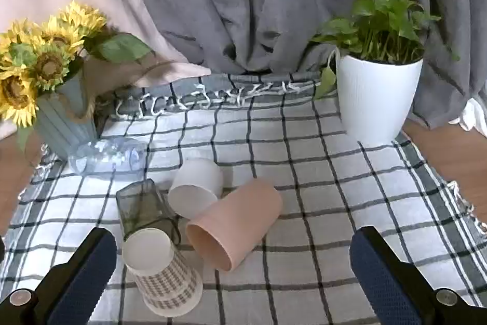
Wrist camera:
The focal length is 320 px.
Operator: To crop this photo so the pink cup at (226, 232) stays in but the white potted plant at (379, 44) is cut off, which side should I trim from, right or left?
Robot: right
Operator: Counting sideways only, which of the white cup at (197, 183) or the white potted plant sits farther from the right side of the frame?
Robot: the white cup
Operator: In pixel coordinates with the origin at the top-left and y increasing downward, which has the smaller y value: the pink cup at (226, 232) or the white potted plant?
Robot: the white potted plant
